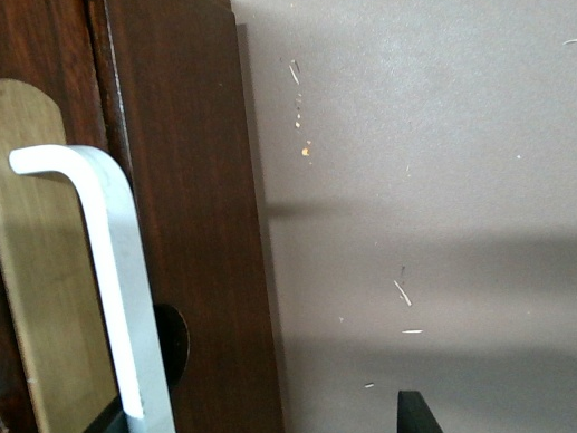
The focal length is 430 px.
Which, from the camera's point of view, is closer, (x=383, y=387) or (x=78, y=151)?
(x=78, y=151)

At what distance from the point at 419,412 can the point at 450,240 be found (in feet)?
0.404

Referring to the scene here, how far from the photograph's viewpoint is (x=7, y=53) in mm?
136

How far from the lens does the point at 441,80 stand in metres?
0.222

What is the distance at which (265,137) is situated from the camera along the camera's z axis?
0.266 metres

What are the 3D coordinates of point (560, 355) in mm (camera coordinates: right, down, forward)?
(142, 72, 217)

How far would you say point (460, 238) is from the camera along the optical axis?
230 millimetres

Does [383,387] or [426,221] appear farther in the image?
[383,387]

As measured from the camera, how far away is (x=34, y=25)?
14.5cm

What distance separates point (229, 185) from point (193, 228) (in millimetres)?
41

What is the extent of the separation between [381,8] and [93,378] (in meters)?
0.217

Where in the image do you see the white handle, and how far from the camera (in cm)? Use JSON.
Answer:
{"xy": [104, 279], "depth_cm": 12.7}

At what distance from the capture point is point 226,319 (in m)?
0.222

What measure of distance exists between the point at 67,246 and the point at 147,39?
0.095 metres

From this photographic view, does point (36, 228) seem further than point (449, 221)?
No

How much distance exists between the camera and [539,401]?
0.738 ft

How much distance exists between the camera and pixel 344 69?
0.791 feet

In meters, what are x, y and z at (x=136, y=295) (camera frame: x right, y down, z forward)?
(-0.046, 0.024, 0.131)
